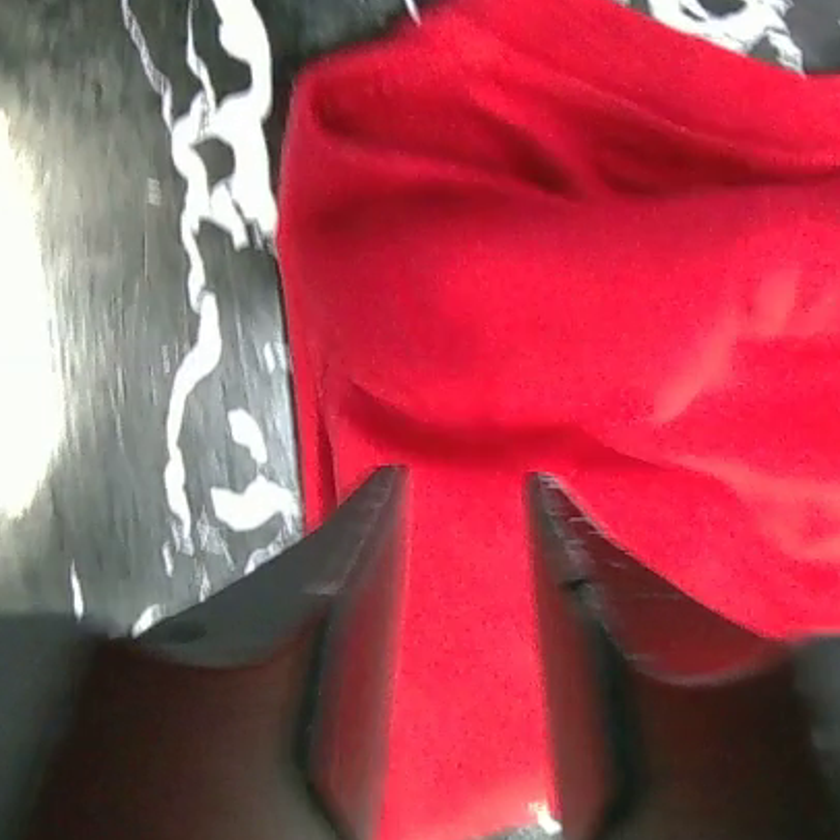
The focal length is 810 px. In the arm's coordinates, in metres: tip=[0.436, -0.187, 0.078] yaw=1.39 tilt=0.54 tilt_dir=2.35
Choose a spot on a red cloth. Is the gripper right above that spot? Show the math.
Red cloth: at (805, 321)
Where the gripper would land: (409, 393)
Error right in the picture ≈ 0.103 m
Error up in the picture ≈ 0.009 m
Picture right, in the arm's axes = (cos(yaw), sin(yaw)) = (cos(1.39), sin(1.39)) = (0.180, 0.984)
Picture up, in the arm's axes = (-sin(yaw), cos(yaw)) = (-0.984, 0.180)
Move = error right × picture right + error up × picture up = 0.103 × (0.180, 0.984) + 0.009 × (-0.984, 0.180) = (0.010, 0.103) m
Target = tip + move = (0.436, -0.187) + (0.010, 0.103) = (0.446, -0.084) m
Length of the move = √(0.010² + 0.103²) = 0.103 m
Lined up (within 0.02 m)? 0.103 ≥ 0.02, so no
